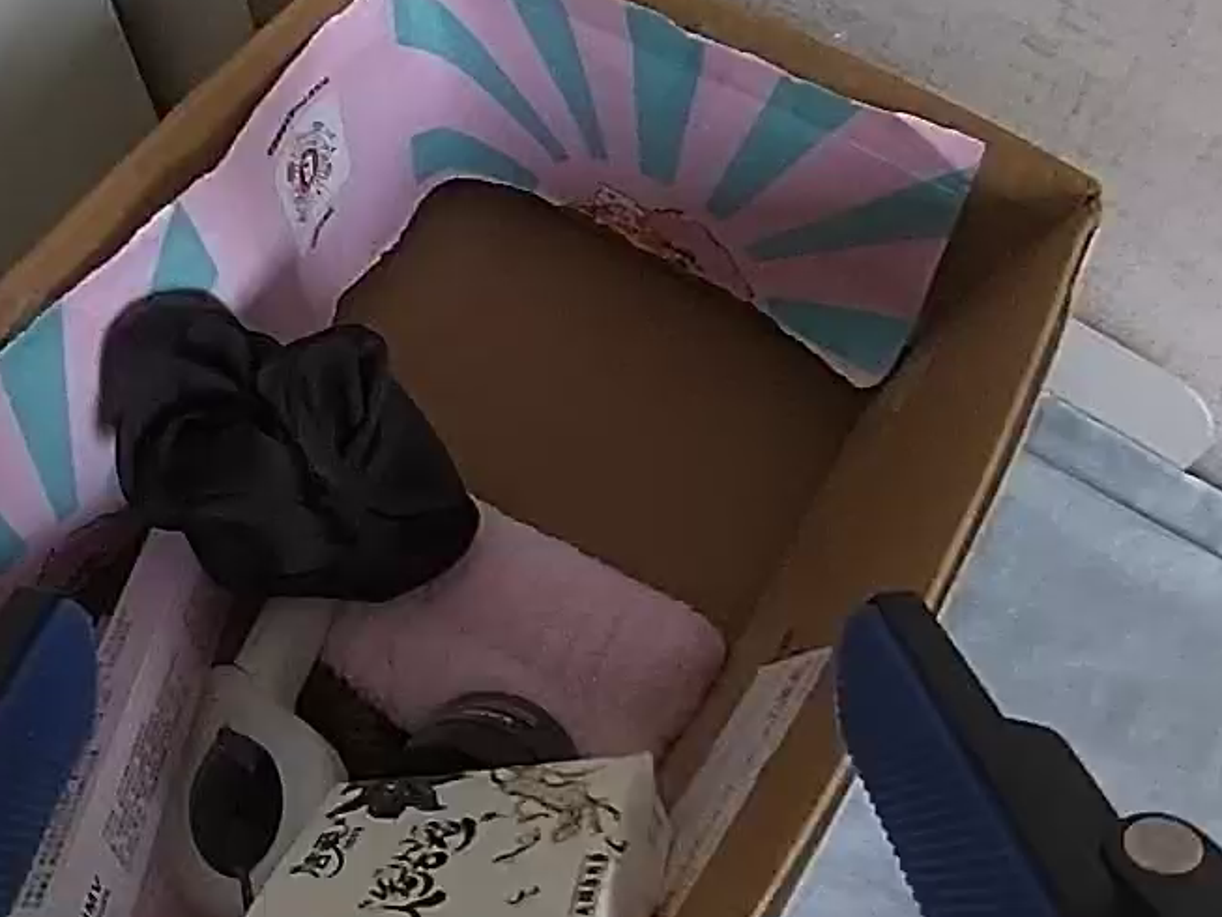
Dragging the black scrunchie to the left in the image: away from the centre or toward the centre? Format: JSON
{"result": "away from the centre"}
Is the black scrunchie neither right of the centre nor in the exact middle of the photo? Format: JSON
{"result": "yes"}
